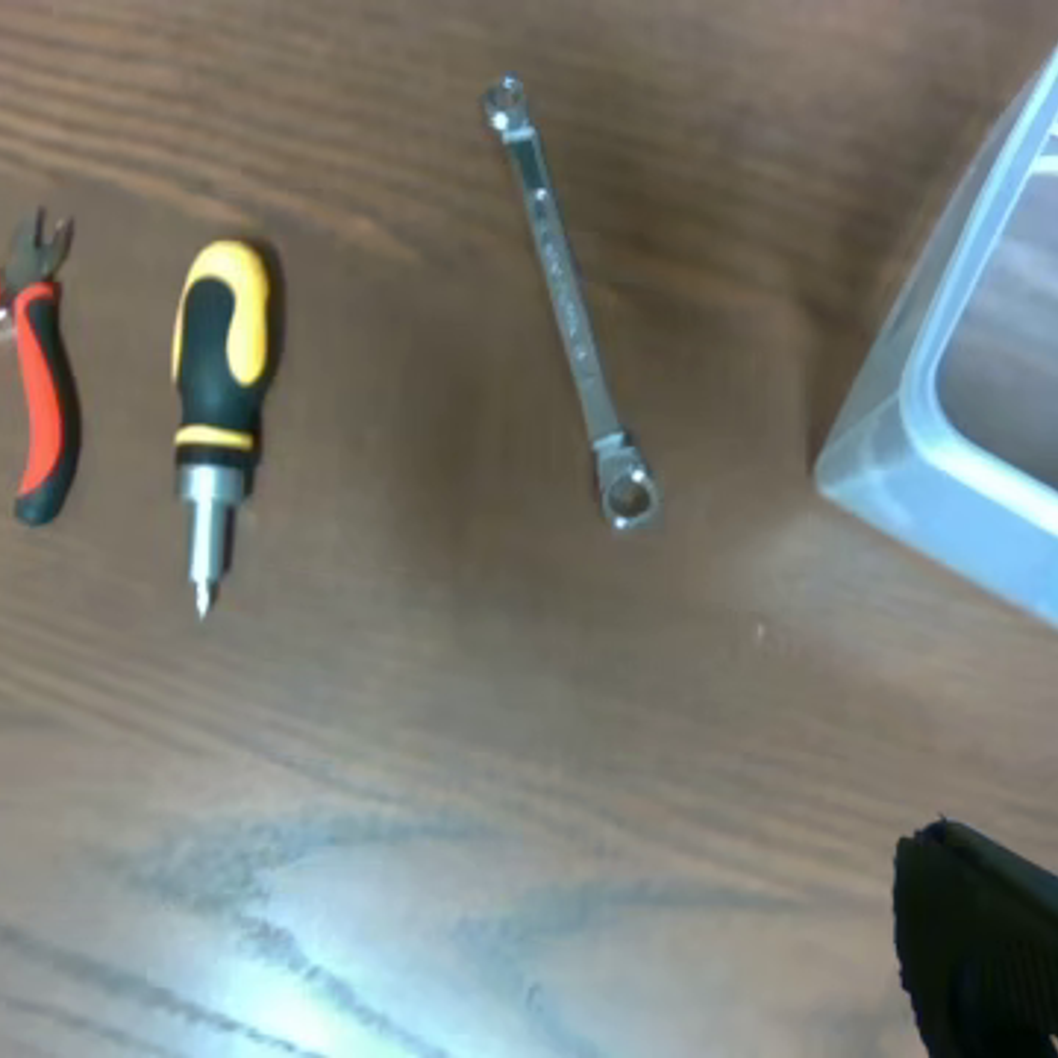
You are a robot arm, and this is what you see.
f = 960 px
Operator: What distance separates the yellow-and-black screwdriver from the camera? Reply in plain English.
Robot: The z-distance from the camera to the yellow-and-black screwdriver is 302 mm.
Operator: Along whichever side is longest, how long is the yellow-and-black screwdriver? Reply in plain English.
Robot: The true length of the yellow-and-black screwdriver, not its pixel size, is 106 mm.
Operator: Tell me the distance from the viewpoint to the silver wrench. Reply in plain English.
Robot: The silver wrench lies at roughly 318 mm from the camera.
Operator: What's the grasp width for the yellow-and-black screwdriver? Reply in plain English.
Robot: The estimated width of the yellow-and-black screwdriver is 24 mm.
